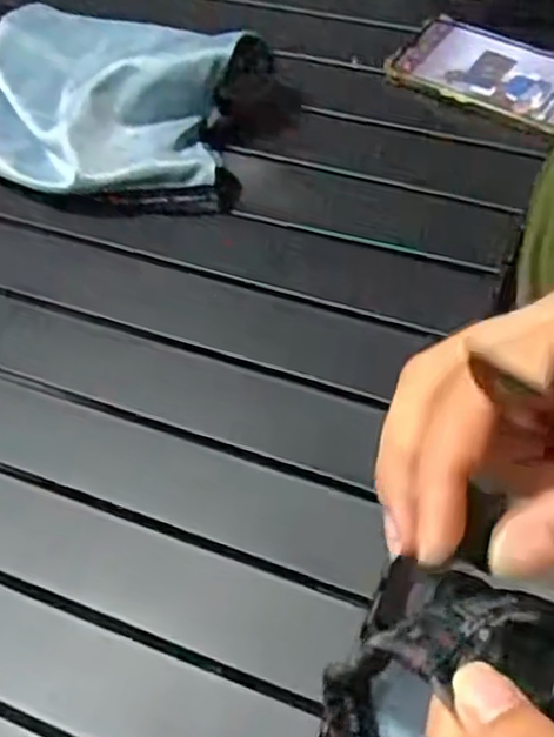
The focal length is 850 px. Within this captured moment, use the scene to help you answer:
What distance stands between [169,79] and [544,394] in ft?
1.58

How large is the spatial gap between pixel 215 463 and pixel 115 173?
22.7 centimetres

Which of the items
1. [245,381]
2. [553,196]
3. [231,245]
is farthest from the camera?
[231,245]

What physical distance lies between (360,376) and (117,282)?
0.19 metres

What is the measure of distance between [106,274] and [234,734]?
1.049ft

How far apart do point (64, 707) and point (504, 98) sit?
50.2 centimetres

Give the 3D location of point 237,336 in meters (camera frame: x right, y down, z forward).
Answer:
(-0.025, -0.020, 0.550)

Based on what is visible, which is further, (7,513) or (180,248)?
(180,248)

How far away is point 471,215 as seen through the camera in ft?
1.94

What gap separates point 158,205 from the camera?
0.62 m

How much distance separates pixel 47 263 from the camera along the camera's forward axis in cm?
61.3

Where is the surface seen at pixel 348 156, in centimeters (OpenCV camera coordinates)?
(5.4, -15.8, 63.7)

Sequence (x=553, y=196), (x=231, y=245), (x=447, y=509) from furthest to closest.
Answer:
(x=231, y=245) → (x=553, y=196) → (x=447, y=509)

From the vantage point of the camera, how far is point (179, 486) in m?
0.49

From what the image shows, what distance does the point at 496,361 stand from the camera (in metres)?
0.21

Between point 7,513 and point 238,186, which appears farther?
point 238,186

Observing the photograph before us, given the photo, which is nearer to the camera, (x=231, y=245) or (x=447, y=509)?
(x=447, y=509)

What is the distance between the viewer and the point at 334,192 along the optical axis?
2.036 feet

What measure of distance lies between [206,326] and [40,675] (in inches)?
9.09

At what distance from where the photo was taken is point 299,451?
1.630 ft

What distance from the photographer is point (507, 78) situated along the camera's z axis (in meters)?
0.64

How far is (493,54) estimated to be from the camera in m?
0.66

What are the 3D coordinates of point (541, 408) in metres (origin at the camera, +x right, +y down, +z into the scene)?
(0.063, 0.010, 0.200)
